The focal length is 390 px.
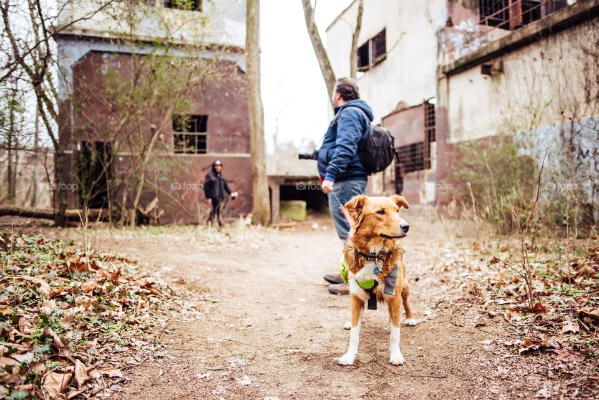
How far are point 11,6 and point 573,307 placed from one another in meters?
6.76

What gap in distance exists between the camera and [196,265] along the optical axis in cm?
599

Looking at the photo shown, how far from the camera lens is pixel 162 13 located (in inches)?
416

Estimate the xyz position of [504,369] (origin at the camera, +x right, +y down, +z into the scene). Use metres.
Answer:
(1.42, 1.18, 2.67)

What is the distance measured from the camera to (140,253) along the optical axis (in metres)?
6.11

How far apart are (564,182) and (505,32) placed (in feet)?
26.7

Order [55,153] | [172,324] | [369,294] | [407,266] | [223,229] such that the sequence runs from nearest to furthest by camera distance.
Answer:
[369,294], [172,324], [407,266], [55,153], [223,229]

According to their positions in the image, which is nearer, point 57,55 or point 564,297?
point 564,297

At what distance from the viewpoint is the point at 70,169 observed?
10438 millimetres

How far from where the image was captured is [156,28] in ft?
38.4

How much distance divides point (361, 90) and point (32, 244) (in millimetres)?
14585

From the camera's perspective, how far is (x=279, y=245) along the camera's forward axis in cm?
914

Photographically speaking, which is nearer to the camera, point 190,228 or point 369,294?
point 369,294

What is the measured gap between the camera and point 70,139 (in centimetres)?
941

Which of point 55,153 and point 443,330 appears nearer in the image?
point 443,330

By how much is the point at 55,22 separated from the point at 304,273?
283 inches

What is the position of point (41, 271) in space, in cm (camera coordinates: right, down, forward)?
(-253, 70, 378)

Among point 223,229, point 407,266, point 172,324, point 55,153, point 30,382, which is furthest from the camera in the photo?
point 223,229

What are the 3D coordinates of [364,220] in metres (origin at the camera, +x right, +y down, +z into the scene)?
(0.53, 0.17, 3.16)

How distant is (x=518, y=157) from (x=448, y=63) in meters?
5.16

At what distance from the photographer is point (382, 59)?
50.3ft

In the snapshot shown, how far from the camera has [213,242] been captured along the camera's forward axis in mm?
8281

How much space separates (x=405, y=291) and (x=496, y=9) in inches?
482
